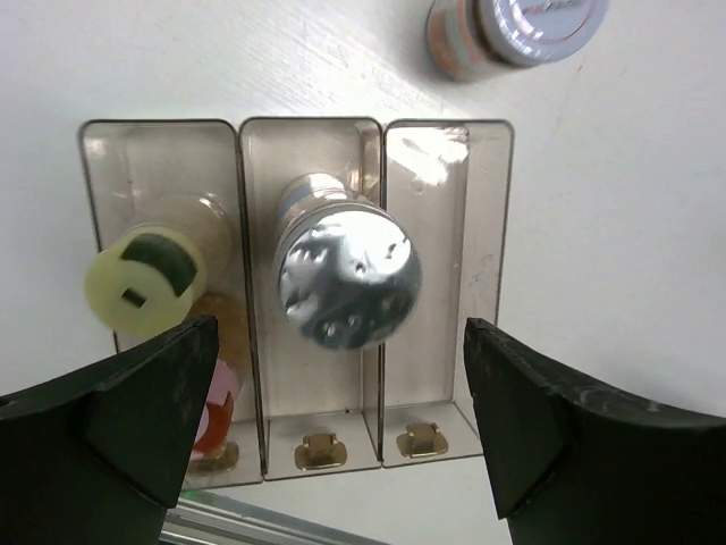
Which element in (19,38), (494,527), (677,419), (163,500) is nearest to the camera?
(677,419)

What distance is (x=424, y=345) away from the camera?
1.176ft

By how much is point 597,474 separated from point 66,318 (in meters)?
0.335

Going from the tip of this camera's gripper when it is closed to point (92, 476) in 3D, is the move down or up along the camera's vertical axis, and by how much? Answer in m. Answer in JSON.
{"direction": "down", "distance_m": 0.020}

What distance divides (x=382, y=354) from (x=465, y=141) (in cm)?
16.5

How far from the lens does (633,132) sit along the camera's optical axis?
0.334 metres

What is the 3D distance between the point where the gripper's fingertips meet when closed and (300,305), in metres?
0.025

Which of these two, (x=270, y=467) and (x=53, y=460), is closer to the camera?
(x=53, y=460)

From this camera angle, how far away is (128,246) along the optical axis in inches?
7.61

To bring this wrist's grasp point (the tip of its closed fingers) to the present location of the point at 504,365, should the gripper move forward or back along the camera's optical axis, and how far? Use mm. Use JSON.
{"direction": "back", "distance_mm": 41}

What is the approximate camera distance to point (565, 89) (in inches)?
12.44

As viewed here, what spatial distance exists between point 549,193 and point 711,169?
0.142 meters

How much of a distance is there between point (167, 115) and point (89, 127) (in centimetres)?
4.8

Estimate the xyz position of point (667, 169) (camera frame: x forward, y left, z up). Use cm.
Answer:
(34.8, -24.8, 8.5)

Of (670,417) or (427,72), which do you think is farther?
(427,72)

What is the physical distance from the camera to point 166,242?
20.1 centimetres

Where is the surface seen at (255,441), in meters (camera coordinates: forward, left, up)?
(0.328, 0.073, -0.121)

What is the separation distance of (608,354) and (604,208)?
0.134m

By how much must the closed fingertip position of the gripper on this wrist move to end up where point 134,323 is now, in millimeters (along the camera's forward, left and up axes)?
(53, 95, -4)

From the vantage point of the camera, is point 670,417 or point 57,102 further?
point 57,102

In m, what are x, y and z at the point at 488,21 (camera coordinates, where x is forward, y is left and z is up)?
(0.213, -0.065, 0.123)

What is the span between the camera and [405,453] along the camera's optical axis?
32.6 cm

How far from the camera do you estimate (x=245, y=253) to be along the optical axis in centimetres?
25.5

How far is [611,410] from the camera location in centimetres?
7.2

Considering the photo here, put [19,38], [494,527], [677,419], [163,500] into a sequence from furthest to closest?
1. [494,527]
2. [19,38]
3. [163,500]
4. [677,419]

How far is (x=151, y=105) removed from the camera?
0.276 metres

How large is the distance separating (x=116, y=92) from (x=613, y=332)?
0.421m
